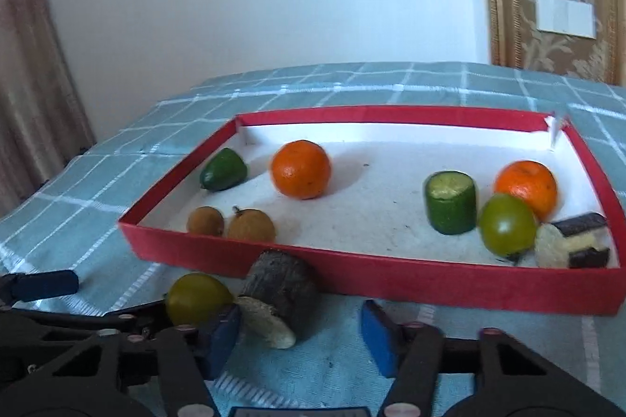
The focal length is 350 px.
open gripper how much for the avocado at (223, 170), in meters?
0.040
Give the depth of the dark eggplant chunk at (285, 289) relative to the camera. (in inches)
6.1
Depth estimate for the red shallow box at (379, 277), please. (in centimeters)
15.8
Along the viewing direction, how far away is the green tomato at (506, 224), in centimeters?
16.0
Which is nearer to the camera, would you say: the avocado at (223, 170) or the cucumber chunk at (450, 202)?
cucumber chunk
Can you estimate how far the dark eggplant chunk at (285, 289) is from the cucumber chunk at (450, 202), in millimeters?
103
